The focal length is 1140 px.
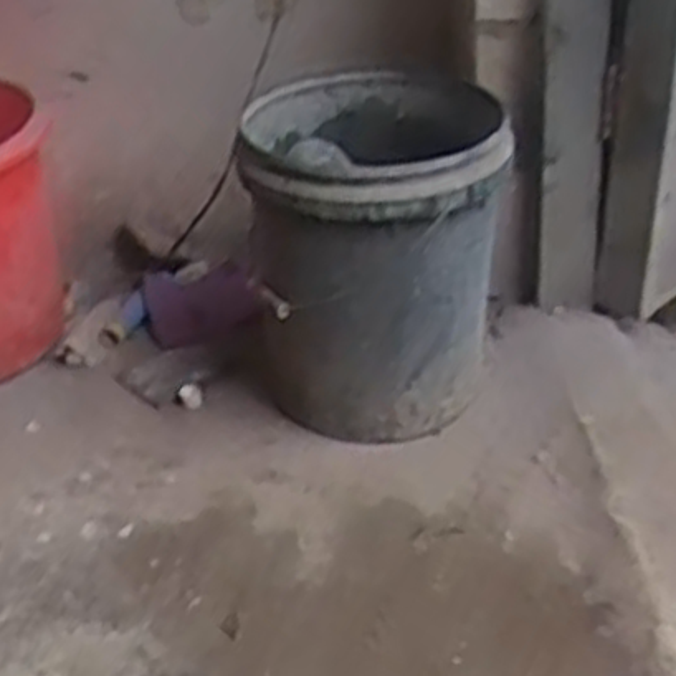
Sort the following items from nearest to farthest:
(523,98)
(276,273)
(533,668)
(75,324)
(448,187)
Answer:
(533,668), (448,187), (276,273), (523,98), (75,324)

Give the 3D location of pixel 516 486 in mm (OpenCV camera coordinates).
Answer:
(204, 170, 1308)

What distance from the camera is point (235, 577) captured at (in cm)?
122.3

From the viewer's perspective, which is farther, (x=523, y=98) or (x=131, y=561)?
(x=523, y=98)

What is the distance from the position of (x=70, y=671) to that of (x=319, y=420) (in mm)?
470

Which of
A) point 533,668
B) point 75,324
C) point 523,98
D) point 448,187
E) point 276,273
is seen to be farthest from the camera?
point 75,324

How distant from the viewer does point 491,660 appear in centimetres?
110.0

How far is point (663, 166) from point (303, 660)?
0.89 metres

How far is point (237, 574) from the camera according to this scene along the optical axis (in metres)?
1.23

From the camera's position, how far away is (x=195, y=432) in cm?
146.4

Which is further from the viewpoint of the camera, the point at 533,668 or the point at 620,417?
the point at 620,417

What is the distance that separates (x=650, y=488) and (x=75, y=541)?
25.82 inches

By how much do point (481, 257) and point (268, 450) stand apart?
14.03 inches

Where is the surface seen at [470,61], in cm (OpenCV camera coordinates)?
(16.9, -35.4, 149.1)

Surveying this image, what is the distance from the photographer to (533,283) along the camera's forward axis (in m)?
1.65

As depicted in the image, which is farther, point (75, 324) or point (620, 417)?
point (75, 324)

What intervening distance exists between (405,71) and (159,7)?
42.9 cm

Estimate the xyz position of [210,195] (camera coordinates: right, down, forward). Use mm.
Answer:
(-205, -228, 1843)

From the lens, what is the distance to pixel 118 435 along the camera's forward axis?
146.5cm

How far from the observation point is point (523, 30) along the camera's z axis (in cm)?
147.2

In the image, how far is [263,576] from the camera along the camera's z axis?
121.9cm

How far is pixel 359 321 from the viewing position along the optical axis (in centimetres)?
132.7

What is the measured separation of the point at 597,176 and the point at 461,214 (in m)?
0.39
